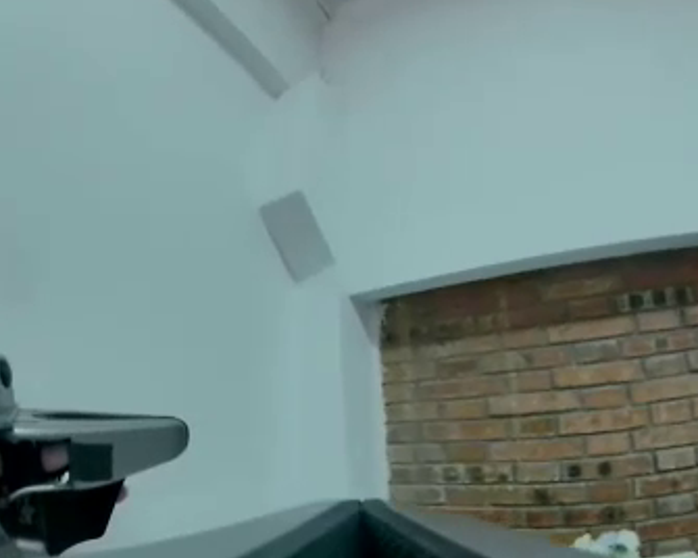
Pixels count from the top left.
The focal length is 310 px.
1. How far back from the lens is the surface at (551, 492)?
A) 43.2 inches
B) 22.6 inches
B) 22.6 inches
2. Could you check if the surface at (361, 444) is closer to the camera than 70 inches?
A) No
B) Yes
B) Yes
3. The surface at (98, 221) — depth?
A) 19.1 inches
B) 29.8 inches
A) 19.1 inches
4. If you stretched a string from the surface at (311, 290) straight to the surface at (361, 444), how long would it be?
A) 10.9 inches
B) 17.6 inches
B) 17.6 inches
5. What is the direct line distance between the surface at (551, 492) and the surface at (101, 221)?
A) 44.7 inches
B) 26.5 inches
A) 44.7 inches
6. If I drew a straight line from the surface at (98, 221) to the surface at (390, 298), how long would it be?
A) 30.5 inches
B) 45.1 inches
A) 30.5 inches
